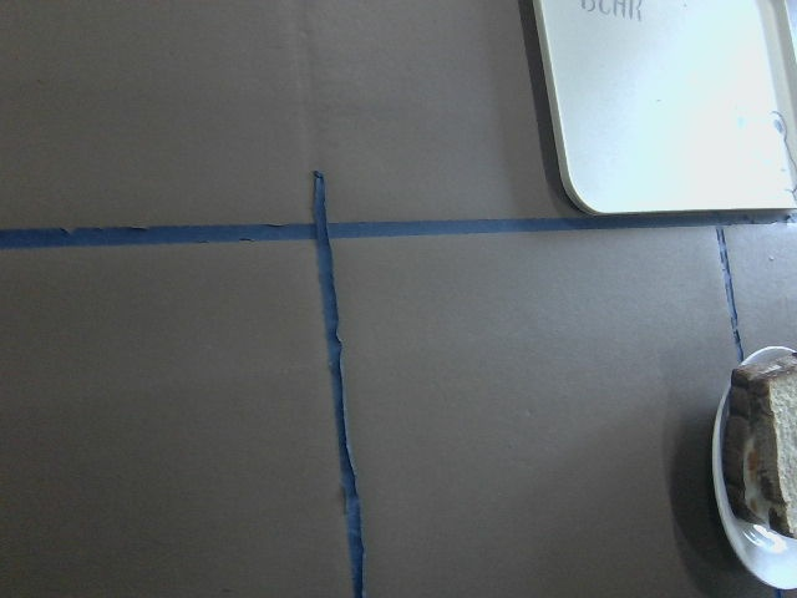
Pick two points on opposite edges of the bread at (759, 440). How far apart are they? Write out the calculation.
Actual size ~ 12.6 cm
Endpoints: (759, 364), (759, 522)
Apparent size = 522 - 364 = 158 px
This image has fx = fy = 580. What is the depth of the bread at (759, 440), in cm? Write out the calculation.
Distance = focal length * actual size / apparent size = 580 * 12.6 / 158 = 46.3 cm
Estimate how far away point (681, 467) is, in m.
0.48
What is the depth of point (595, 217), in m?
0.47
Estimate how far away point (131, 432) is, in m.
0.29
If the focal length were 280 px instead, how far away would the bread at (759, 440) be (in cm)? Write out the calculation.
Distance = focal length * actual size / apparent size = 280 * 12.6 / 158 = 22.3 cm
